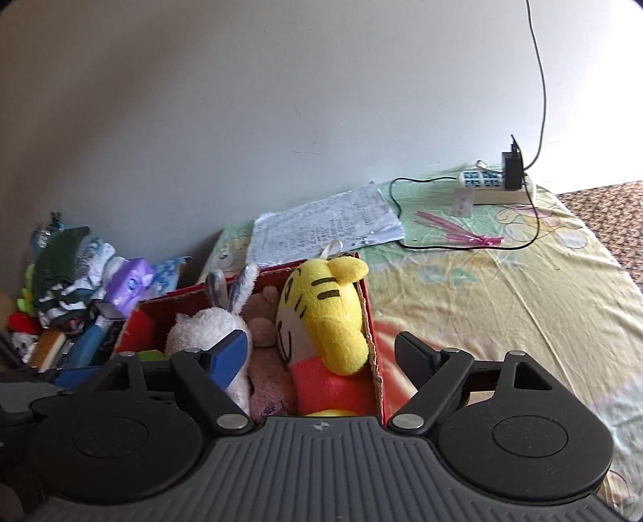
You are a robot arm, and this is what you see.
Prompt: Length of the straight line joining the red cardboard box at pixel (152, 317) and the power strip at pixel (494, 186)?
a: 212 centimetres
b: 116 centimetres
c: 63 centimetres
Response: c

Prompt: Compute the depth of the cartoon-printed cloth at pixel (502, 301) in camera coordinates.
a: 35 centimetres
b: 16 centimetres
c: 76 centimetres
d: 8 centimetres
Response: a

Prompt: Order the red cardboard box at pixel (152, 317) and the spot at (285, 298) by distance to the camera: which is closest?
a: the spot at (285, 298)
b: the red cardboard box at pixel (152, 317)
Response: a

